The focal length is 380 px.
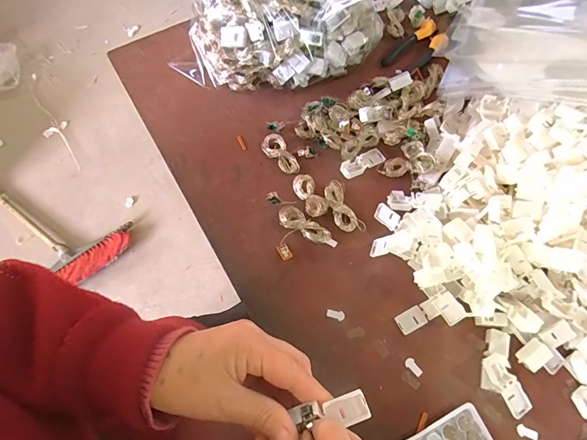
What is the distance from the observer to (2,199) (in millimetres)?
1244

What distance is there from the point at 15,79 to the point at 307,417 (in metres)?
1.78

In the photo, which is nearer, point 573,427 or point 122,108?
point 573,427

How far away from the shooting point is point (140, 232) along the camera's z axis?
1211 millimetres

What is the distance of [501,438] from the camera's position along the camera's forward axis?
333mm

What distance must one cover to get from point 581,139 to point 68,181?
138.4cm

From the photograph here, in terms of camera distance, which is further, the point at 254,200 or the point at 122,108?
the point at 122,108

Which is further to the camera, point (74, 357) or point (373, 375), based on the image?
point (373, 375)

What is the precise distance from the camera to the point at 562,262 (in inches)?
13.50

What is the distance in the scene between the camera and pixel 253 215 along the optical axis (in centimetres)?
42.6

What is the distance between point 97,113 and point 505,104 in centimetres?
144.1

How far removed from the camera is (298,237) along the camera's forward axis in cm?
40.5

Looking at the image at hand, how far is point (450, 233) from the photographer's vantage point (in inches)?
14.74

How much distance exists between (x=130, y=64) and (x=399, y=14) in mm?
393

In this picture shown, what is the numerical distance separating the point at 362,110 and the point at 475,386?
1.045 ft

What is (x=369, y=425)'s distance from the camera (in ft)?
1.10

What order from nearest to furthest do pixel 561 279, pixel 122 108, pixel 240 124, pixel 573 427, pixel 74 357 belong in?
1. pixel 74 357
2. pixel 573 427
3. pixel 561 279
4. pixel 240 124
5. pixel 122 108

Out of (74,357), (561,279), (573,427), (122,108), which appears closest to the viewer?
(74,357)

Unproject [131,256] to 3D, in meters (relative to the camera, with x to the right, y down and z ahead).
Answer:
(-0.509, 0.114, 1.180)

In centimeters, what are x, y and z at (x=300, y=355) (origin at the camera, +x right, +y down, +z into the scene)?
(0.5, 9.5, 26.5)

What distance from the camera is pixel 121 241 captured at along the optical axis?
1136 millimetres

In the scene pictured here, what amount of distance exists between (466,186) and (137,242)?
106.5cm

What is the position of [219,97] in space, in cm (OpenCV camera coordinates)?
(-9.7, -16.1, 49.5)
